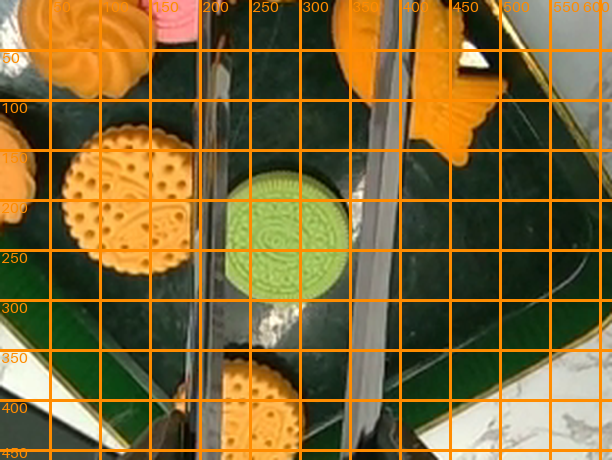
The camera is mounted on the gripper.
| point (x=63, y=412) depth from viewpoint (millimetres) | 322 |
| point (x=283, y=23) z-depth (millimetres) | 260 |
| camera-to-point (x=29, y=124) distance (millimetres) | 278 |
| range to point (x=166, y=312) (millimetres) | 299 |
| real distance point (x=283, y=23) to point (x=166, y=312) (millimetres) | 106 |
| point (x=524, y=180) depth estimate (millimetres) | 274 |
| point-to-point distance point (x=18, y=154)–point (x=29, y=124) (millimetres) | 17 |
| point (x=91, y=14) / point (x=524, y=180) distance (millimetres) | 138 |
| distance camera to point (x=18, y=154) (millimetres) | 264 |
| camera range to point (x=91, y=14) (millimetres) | 244 |
